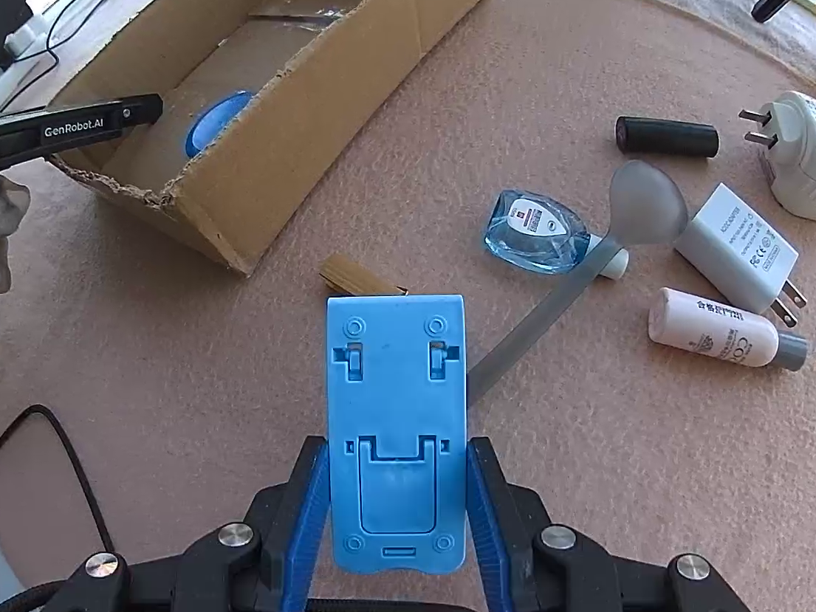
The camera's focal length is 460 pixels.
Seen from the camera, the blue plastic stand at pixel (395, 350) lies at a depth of 11.6 centimeters.
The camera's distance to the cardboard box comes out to 24.9 centimeters.
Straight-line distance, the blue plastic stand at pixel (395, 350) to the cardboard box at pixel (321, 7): 26.6 centimeters.
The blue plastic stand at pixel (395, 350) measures 3.5 centimeters across.
